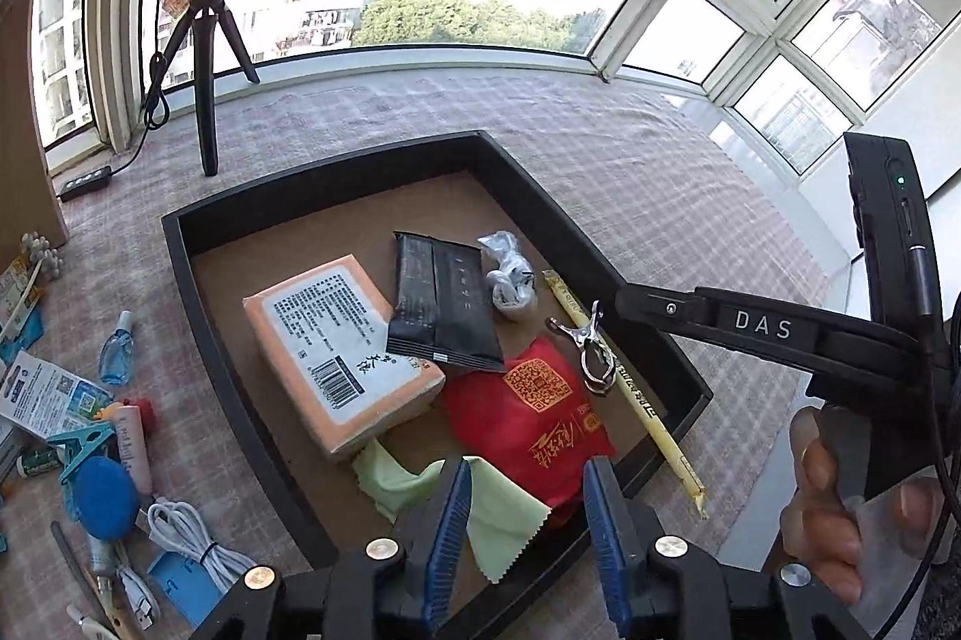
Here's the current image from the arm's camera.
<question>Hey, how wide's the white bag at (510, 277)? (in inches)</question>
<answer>Best guess: 1.5 in.</answer>
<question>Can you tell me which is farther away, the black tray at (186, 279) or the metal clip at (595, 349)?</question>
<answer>The metal clip lies farther out.</answer>
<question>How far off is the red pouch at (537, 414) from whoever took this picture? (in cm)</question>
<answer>Somewhere near 26.4 cm.</answer>
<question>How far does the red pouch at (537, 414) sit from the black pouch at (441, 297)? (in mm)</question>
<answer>About 102 mm, straight-line.</answer>
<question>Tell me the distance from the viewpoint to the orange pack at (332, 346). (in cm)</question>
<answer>It's about 22.6 cm away.</answer>
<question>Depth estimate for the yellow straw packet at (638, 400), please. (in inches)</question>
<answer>Maybe 12.8 in.</answer>
